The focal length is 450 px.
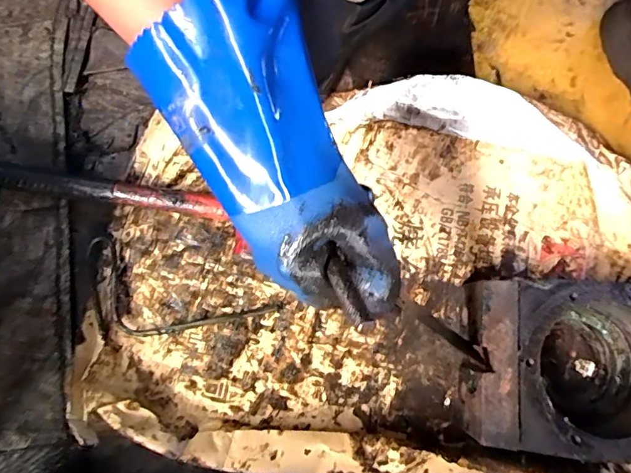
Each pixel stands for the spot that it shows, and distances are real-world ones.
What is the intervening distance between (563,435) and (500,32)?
44.2 cm

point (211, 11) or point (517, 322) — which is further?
point (517, 322)

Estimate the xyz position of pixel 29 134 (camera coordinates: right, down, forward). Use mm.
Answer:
(-341, -122, 545)

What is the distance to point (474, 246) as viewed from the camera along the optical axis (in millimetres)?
501

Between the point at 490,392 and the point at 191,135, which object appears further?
the point at 490,392

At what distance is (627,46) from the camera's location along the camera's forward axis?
0.51 m

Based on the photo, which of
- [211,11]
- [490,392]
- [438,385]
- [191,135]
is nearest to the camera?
[211,11]

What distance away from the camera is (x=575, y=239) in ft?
1.62

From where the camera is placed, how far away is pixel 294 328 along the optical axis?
49.1 cm

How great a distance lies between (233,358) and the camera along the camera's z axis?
0.49 metres

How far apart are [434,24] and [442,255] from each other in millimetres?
288

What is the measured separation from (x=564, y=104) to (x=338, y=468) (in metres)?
0.47

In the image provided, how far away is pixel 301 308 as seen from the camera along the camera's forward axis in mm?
493

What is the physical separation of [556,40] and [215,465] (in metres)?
0.60

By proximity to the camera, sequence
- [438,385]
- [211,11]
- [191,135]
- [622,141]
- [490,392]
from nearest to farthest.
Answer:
[211,11]
[191,135]
[490,392]
[438,385]
[622,141]

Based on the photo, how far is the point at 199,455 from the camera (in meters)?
0.44

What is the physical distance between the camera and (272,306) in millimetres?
499

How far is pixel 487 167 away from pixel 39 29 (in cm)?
56.4

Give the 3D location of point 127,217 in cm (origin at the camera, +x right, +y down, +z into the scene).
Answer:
(-21.6, -2.2, 52.4)

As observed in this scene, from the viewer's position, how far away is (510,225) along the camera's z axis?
19.58 inches

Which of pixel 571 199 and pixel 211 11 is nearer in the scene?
pixel 211 11

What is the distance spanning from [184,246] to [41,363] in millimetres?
197

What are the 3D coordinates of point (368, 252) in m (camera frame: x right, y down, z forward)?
(0.032, 0.010, 0.270)
